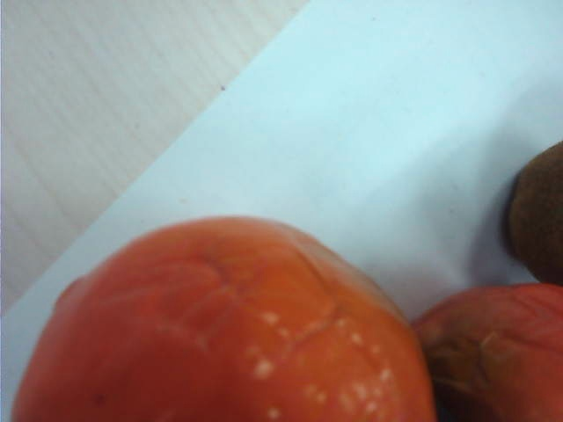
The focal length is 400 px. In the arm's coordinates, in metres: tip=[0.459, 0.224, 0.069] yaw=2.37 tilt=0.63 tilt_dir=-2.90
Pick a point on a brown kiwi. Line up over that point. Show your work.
Brown kiwi: at (540, 212)
Spot straight below the gripper: (224, 328)
Error right in the image ≈ 0.102 m
Error up in the image ≈ 0.037 m
Image right, in the arm's axes = (cos(yaw), sin(yaw)) = (cos(2.37), sin(2.37)) = (-0.717, 0.697)
Image up, in the arm's axes = (-sin(yaw), cos(yaw)) = (-0.697, -0.717)
Move = error right · image right + error up · image up = 0.102 · (-0.717, 0.697) + 0.037 · (-0.697, -0.717) = (-0.099, 0.045) m
New position = tip + move = (0.459, 0.224) + (-0.099, 0.045) = (0.360, 0.269) m
Distance to move = √((-0.099)² + 0.045²) = 0.109 m
Lined up already (within 0.02 m)? 0.109 ≥ 0.02, so no
